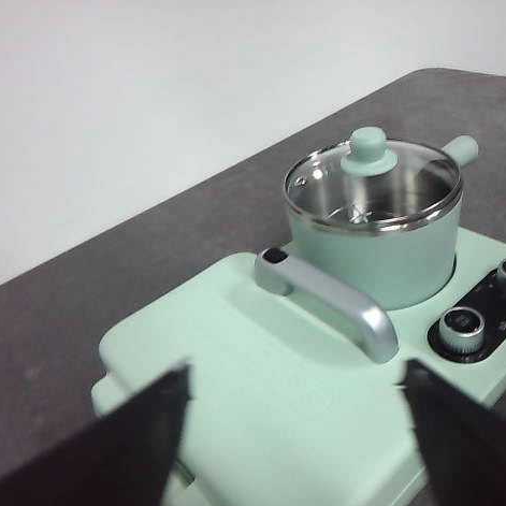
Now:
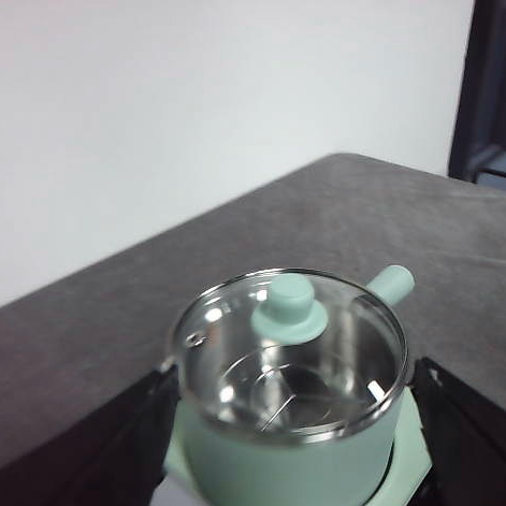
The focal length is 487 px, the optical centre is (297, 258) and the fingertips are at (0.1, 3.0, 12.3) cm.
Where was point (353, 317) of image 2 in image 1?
[420, 169]
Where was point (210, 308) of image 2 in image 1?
[314, 169]
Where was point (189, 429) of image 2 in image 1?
[304, 237]
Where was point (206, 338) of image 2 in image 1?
[309, 180]
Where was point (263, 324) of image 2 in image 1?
[349, 166]
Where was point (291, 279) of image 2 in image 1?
[368, 129]
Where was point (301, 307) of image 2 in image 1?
[376, 147]
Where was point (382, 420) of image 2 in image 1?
[437, 224]
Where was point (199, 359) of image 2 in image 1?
[307, 200]
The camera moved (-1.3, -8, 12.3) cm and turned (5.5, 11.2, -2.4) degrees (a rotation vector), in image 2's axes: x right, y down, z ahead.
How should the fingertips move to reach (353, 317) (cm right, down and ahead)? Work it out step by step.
In image 1: (420, 169)
Lens distortion: small
Without the rotation = (420, 169) rotated by (-5.5, -11.2, 2.4) degrees = (324, 222)
Parallax in y = 222 - 317 = -95 px
Pixels from centre = 222 - 258 = -36 px
Depth = (focal length * move down - pixels from centre * move ahead) / parallax = (487 * (-8) - (-36) * 12.3) / (-95) = (-3896 - (-442.8)) / (-95) = -3453.2 / (-95) = 36.3 cm
Right of the camera = (x - centre x) * depth / focal length = (353 - 297) * 36.3 / 487 = 4.2 cm
Down from the camera = (y - centre y) * depth / focal length = (317 - 258) * 36.3 / 487 = 4.4 cm
From the fingertips = (right, down, depth) - fingertips = (4.2, 4.4, 36.3) - (0.1, 3.0, 12.3) = (4.1, 1.4, 24.0) cm
Is that point where the fingertips would close? no
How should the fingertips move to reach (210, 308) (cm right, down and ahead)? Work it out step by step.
In image 1: (314, 169)
Lens distortion: small
Without the rotation = (314, 169) rotated by (-5.5, -11.2, 2.4) degrees = (221, 215)
Parallax in y = 215 - 308 = -93 px
Pixels from centre = 215 - 258 = -43 px
Depth = (focal length * move down - pixels from centre * move ahead) / parallax = (487 * (-8) - (-43) * 12.3) / (-93) = (-3896 - (-528.9)) / (-93) = -3367.1 / (-93) = 36.2 cm
Right of the camera = (x - centre x) * depth / focal length = (210 - 297) * 36.2 / 487 = -6.5 cm
Down from the camera = (y - centre y) * depth / focal length = (308 - 258) * 36.2 / 487 = 3.7 cm
From the fingertips = (right, down, depth) - fingertips = (-6.5, 3.7, 36.2) - (0.1, 3.0, 12.3) = (-6.6, 0.7, 23.9) cm
Is that point where the fingertips would close? no
